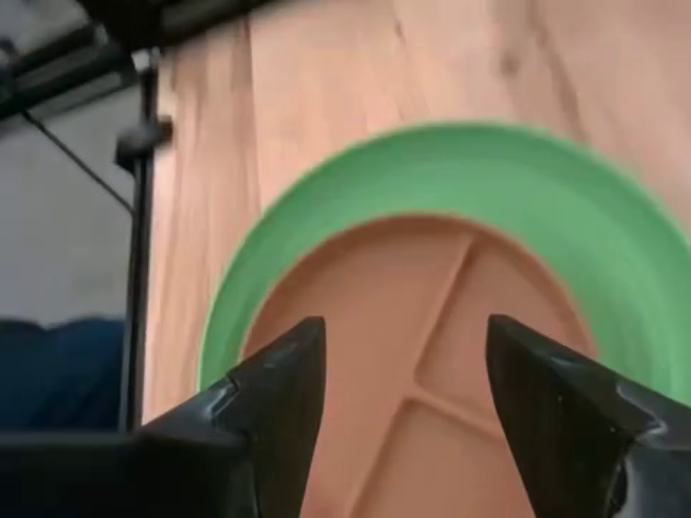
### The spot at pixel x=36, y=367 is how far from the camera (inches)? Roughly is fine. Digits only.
15

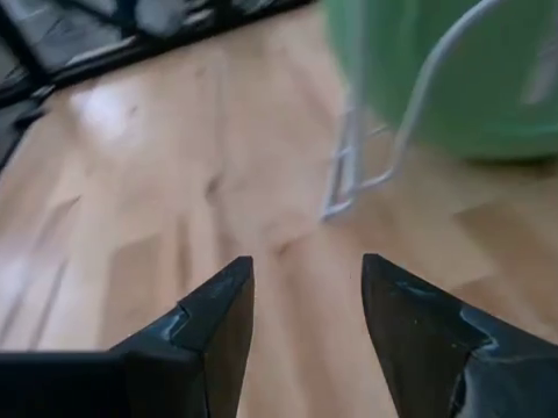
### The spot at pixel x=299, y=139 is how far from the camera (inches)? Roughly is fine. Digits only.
15

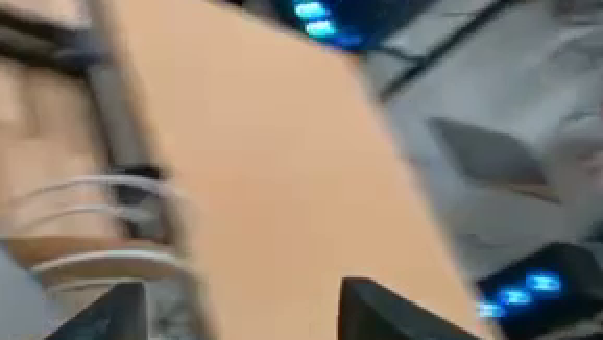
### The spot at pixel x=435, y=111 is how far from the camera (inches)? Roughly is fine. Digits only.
173

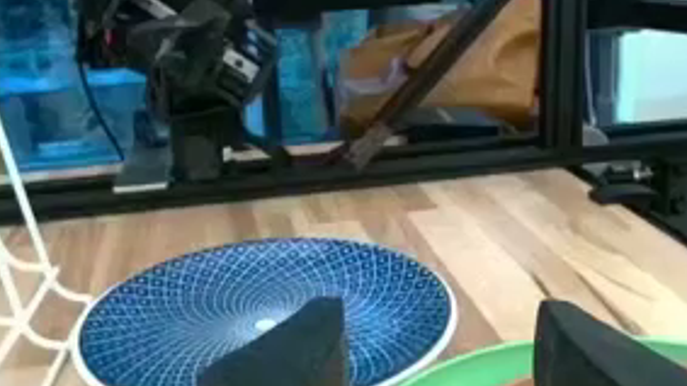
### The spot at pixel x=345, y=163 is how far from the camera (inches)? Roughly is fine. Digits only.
33

